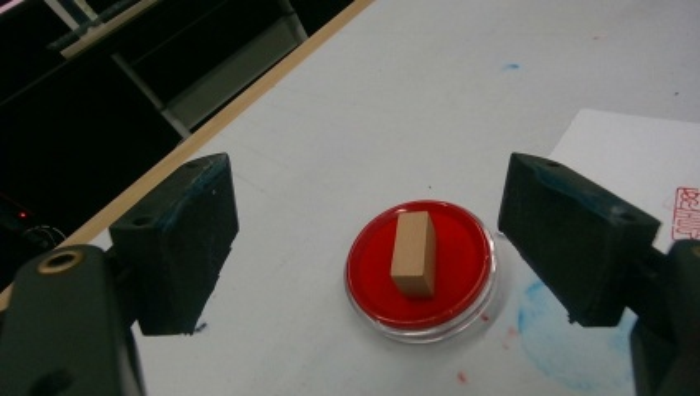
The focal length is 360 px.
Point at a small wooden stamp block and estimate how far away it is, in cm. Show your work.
Pixel: (413, 253)
Opposite edges: (412, 212), (412, 296)
Size in pixels = 296 - 212 = 84 px
Actual size ≈ 4.0 cm
Depth = focal length × actual size / size in pixels = 360 × 4.0 / 84 = 17.1 cm
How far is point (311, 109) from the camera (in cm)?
36.3
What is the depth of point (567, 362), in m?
0.142
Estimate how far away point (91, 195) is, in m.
1.608
